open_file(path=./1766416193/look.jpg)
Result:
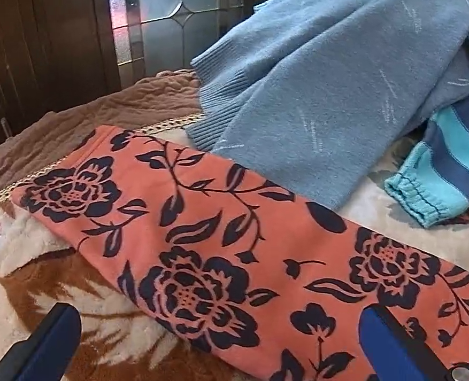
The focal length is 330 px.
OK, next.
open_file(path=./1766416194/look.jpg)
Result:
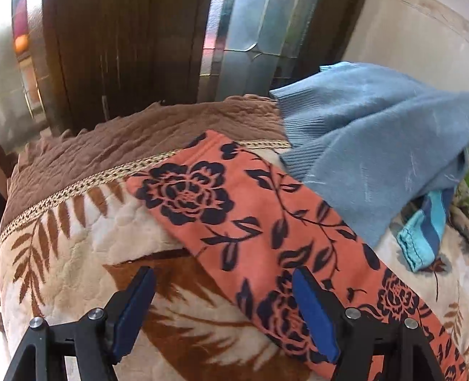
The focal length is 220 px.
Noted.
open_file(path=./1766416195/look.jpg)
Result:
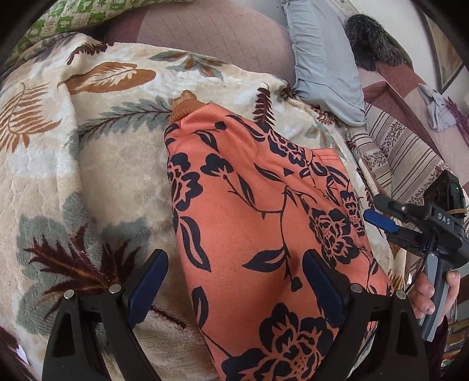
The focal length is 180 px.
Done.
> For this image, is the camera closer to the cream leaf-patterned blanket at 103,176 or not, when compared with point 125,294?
no
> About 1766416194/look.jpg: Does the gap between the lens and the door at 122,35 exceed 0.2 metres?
yes
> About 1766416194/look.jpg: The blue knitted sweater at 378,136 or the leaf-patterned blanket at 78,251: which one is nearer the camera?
the leaf-patterned blanket
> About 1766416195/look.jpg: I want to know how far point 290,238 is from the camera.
0.124 metres
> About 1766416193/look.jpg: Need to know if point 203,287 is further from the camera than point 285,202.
no
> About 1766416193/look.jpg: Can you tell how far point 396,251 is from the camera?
0.210 metres
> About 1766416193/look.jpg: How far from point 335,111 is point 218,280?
0.199 metres
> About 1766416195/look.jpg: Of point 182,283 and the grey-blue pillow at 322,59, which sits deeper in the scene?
the grey-blue pillow at 322,59
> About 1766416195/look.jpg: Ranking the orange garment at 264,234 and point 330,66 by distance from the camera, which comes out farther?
point 330,66
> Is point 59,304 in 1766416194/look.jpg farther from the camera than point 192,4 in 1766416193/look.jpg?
no
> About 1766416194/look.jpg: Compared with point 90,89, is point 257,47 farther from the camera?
yes
